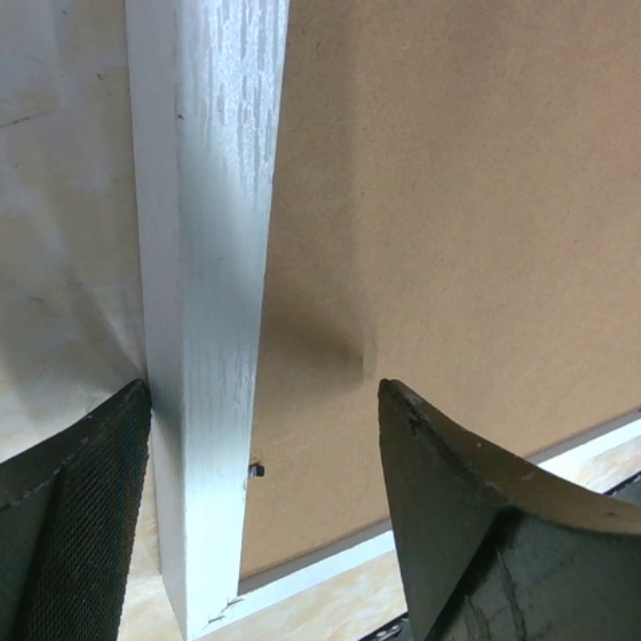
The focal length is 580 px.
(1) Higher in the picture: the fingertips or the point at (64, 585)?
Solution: The fingertips.
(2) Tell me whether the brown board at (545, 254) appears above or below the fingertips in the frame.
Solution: Above.
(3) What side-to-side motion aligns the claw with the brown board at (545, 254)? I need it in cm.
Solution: Right: 8.5 centimeters.
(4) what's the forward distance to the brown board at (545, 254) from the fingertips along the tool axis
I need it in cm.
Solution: 4.8 centimeters.
